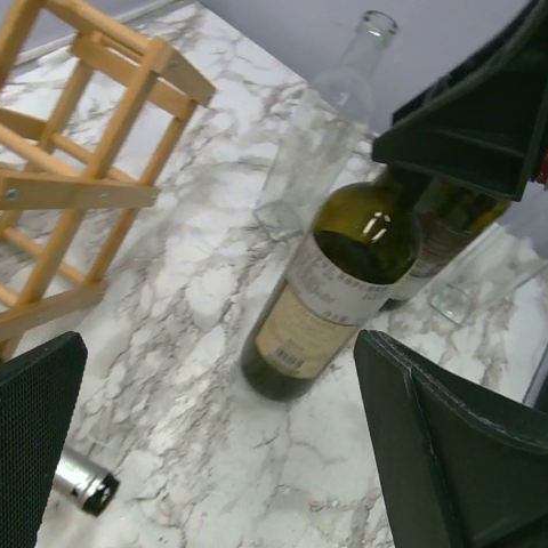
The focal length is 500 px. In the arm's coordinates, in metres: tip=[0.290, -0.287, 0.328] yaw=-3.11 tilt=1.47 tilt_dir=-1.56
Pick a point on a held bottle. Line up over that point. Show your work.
Held bottle: at (332, 291)
Where the gripper would land: (139, 513)
Offset right in the picture ≈ 0.097 m
Offset up in the picture ≈ 0.107 m
Picture right, in the arm's axes = (cos(yaw), sin(yaw)) = (cos(-3.11), sin(-3.11)) = (-1.000, -0.032)
Picture up, in the arm's axes = (-sin(yaw), cos(yaw)) = (0.032, -1.000)
Move = offset right × picture right + offset up × picture up = 0.097 × (-1.000, -0.032) + 0.107 × (0.032, -1.000) = (-0.094, -0.110) m
New position = tip + move = (0.290, -0.287) + (-0.094, -0.110) = (0.196, -0.397) m
Distance to move = √((-0.094)² + (-0.110)²) = 0.145 m
Lined up already (within 0.02 m)? 0.145 ≥ 0.02, so no
